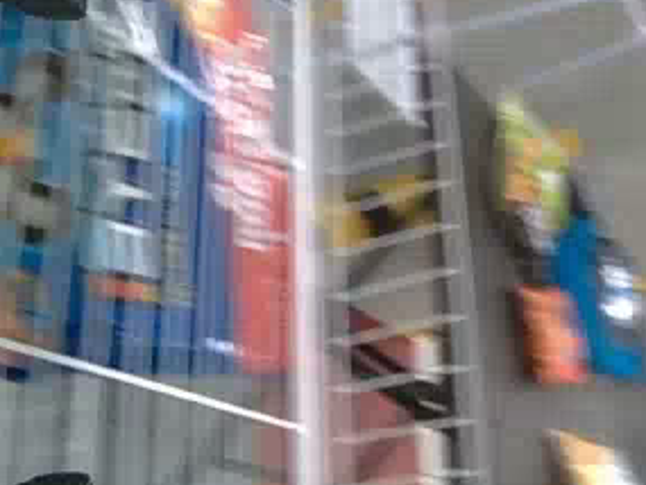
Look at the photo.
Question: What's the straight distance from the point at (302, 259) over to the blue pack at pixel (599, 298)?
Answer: 1209 millimeters.

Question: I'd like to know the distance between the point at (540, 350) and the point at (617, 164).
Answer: 573 millimeters.

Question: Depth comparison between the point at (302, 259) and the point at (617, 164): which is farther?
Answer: The point at (617, 164).

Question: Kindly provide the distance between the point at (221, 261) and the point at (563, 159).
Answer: 1301 millimeters.

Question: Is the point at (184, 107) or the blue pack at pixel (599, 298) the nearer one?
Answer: The point at (184, 107).

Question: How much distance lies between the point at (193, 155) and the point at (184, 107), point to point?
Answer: 28 millimeters.

